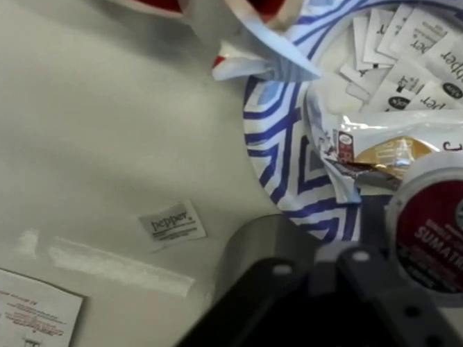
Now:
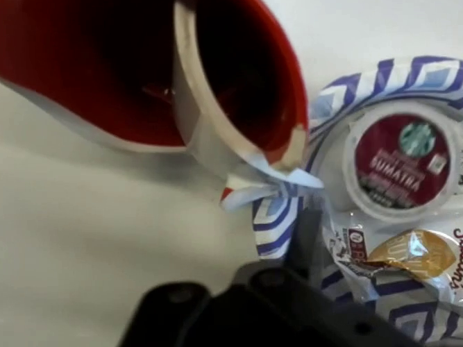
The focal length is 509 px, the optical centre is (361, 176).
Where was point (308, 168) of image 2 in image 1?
[308, 58]
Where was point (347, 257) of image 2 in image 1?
[334, 155]
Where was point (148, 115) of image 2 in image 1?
out of view
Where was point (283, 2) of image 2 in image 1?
out of view
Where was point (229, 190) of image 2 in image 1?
[220, 59]
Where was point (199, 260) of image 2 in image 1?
[187, 146]
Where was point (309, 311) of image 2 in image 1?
on the gripper
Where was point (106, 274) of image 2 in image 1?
[92, 148]
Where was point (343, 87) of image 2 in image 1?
out of view
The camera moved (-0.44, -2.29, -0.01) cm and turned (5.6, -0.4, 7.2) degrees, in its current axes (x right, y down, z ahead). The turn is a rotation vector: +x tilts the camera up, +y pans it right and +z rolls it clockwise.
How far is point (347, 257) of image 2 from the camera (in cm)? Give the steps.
In image 1: (334, 155)
Lens distortion: small
Without the rotation = (334, 155) rotated by (-5.6, 0.4, -7.2) degrees = (338, 208)
Shift in y = 208 - 257 = -49 px
Pixels from centre = 208 - 176 = 32 px
Depth = (focal length × move down - pixels from centre × move ahead) / shift = (509 × (-2.29) - 32 × (-0.01)) / (-49) = (-1165.61 - (-0.32)) / (-49) = -1165.29 / (-49) = 23.8 cm
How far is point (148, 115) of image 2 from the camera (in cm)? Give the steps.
In image 1: out of view, so can't triangulate
Depth ≈ 20.6 cm
